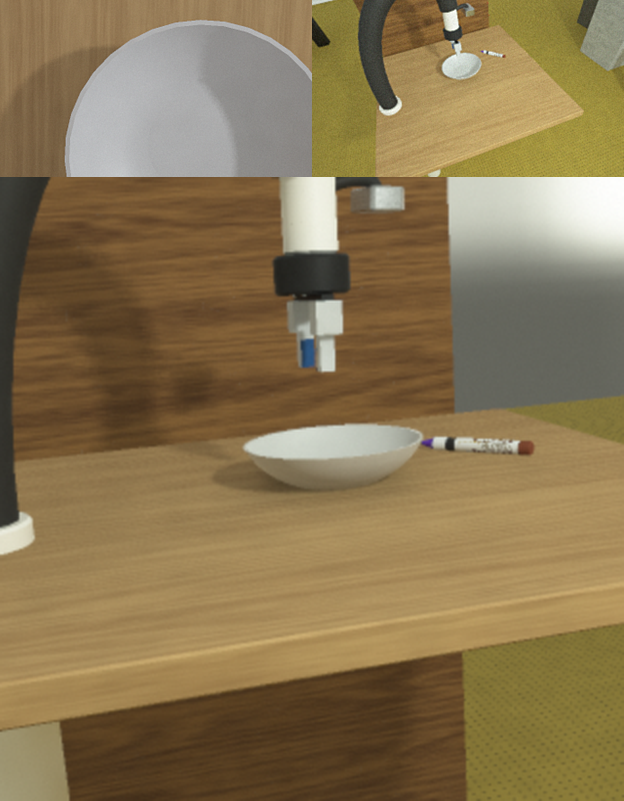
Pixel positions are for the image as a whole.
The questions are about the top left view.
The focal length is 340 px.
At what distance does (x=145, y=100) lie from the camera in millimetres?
259

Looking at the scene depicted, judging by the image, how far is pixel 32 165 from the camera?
0.28m

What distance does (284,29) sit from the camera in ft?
0.83

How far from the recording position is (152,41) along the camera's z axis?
22.6 cm

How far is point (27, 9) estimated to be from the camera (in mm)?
266

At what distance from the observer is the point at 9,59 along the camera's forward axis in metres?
0.27
